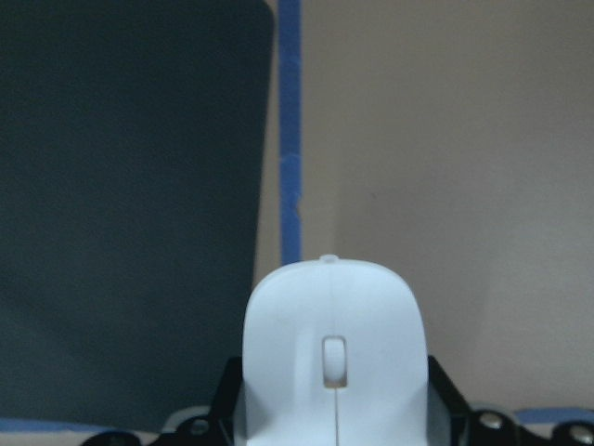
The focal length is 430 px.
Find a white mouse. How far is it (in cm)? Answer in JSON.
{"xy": [335, 350], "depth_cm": 13.4}
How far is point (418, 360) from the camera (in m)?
0.14
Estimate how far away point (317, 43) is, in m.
0.18
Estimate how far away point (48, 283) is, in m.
0.20
